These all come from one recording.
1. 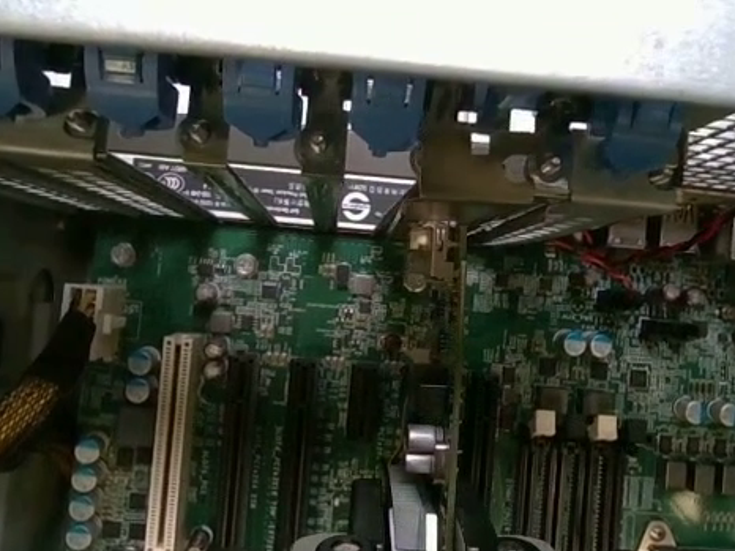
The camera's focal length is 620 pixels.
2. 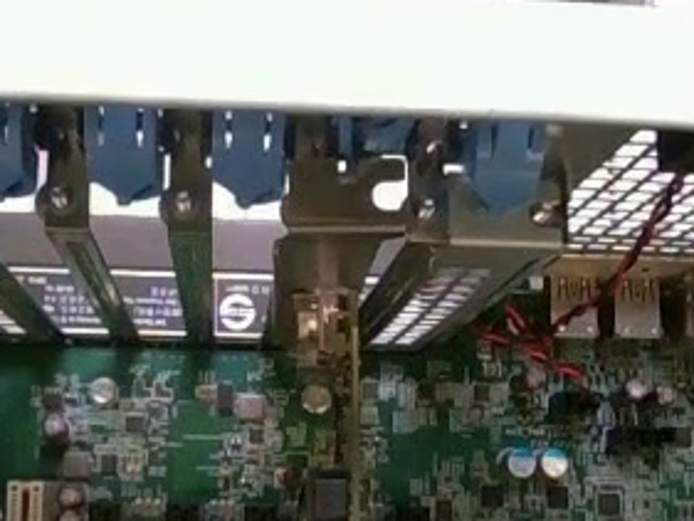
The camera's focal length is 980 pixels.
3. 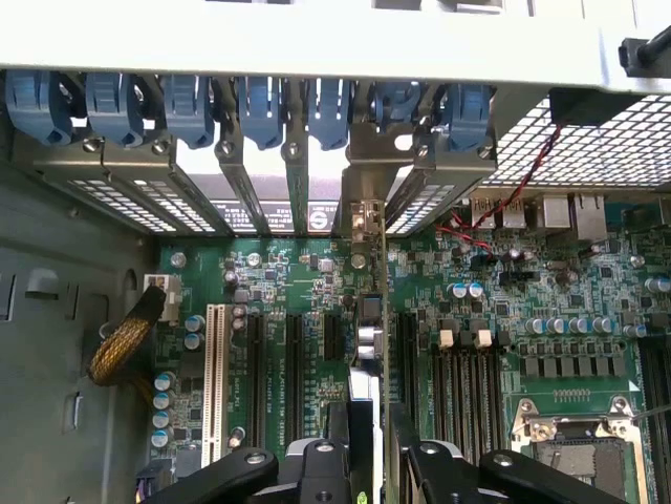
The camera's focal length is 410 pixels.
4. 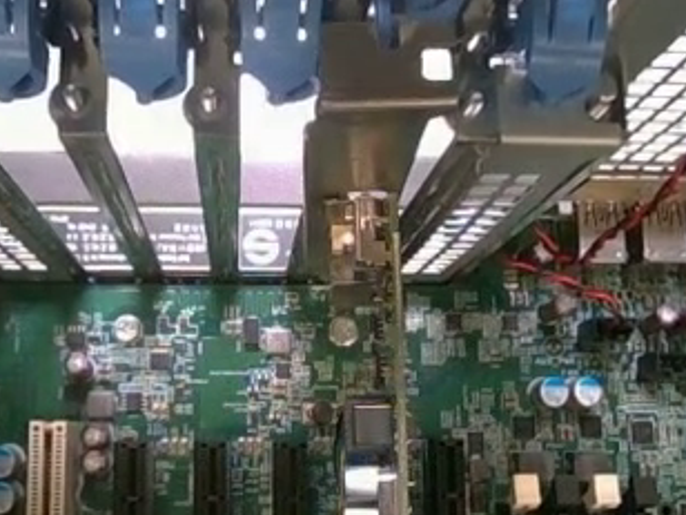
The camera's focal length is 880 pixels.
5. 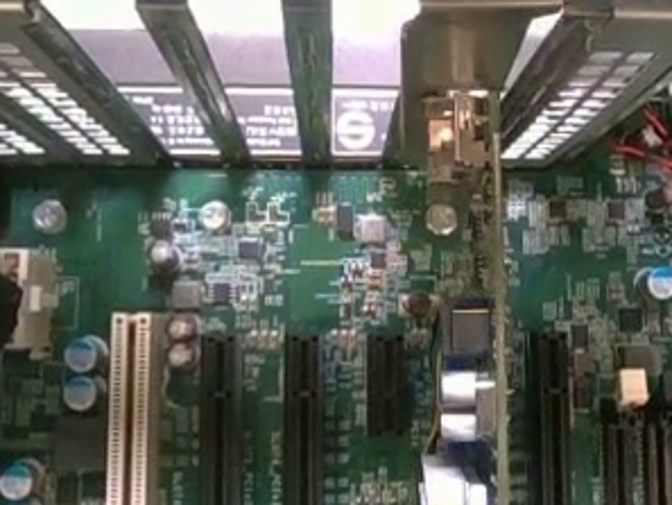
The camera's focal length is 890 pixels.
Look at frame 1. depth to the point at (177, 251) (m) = 0.213
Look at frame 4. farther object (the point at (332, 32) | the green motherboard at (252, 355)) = green motherboard at (252, 355)
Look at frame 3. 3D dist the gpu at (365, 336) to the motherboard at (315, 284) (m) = 0.075
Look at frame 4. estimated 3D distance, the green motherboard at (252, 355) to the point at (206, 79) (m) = 0.117
